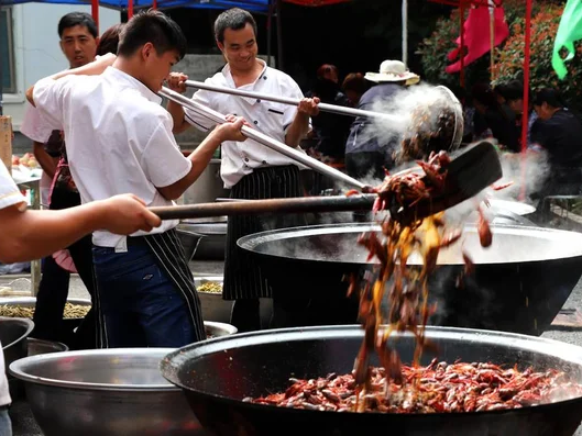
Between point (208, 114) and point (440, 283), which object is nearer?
point (440, 283)

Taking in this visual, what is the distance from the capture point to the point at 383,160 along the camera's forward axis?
8.85 meters

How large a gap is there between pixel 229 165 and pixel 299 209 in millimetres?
3096

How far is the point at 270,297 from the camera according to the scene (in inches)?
240

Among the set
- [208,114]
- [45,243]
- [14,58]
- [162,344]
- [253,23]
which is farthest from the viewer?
[14,58]

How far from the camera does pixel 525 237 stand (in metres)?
5.14

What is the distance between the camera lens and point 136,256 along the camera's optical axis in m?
4.23

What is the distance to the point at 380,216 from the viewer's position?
14.4 feet

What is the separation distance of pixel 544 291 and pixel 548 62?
10.2 m

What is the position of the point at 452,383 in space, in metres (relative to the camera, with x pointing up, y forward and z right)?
(-0.56, 3.43, 0.55)

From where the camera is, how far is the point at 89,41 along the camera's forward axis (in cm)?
584

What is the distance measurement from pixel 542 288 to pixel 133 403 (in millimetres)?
1785

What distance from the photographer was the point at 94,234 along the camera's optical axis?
4394 mm

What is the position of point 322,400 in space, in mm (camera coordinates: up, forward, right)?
(-591, 3273, 103)

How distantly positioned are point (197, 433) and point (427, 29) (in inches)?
628

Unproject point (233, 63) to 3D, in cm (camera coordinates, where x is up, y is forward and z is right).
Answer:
(93, 605, -34)

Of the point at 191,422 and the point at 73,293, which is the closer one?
the point at 191,422

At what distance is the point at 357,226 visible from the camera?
538 cm

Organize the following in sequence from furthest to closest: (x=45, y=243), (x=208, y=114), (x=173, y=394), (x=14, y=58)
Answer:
1. (x=14, y=58)
2. (x=208, y=114)
3. (x=173, y=394)
4. (x=45, y=243)

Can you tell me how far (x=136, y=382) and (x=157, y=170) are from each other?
0.86 m

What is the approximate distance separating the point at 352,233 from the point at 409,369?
1865 millimetres

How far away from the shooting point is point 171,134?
4.13m

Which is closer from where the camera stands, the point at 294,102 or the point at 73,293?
the point at 294,102
